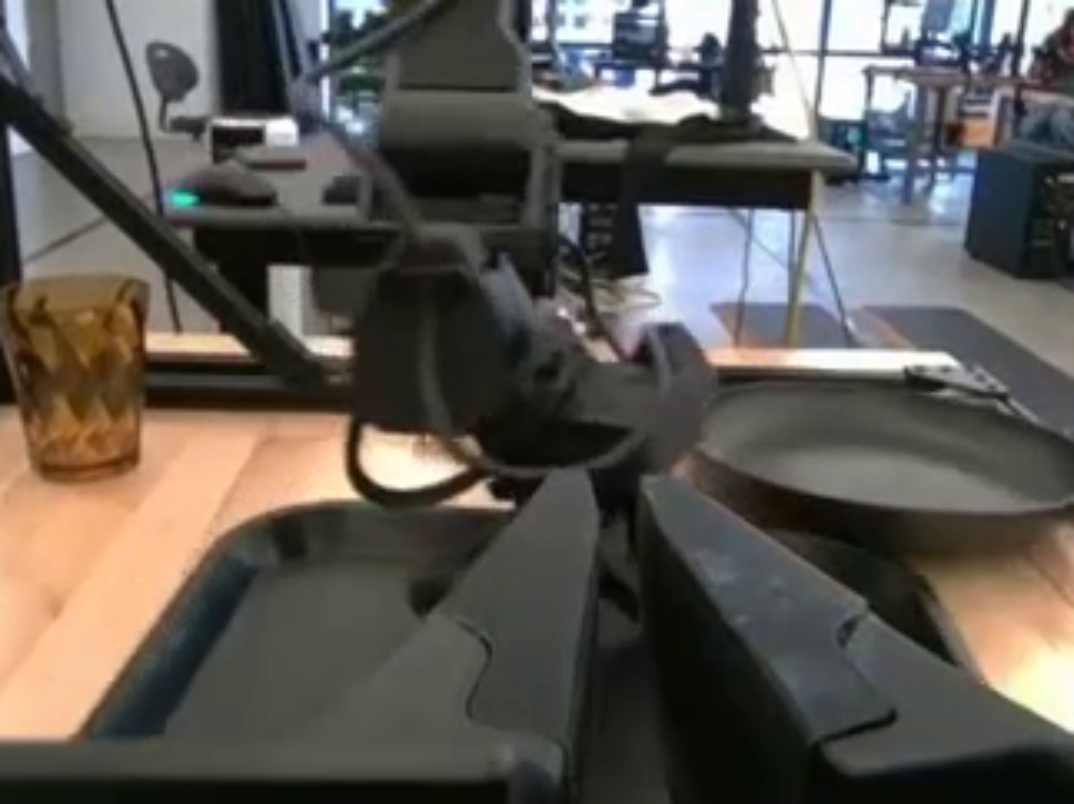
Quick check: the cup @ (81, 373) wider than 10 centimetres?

no

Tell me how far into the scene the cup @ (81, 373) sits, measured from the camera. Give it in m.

0.648 metres

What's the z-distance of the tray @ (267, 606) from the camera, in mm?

530 millimetres

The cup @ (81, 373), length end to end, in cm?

12.9 centimetres

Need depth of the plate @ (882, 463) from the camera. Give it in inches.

28.5 inches

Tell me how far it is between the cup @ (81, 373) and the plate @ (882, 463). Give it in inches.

20.4 inches

